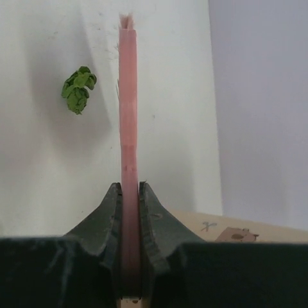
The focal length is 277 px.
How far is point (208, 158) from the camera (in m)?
0.496
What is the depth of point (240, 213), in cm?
51.5
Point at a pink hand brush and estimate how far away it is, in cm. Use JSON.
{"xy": [128, 96], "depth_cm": 12.5}
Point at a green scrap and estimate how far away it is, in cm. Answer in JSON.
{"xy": [78, 89], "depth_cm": 24.8}
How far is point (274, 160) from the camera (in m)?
0.460
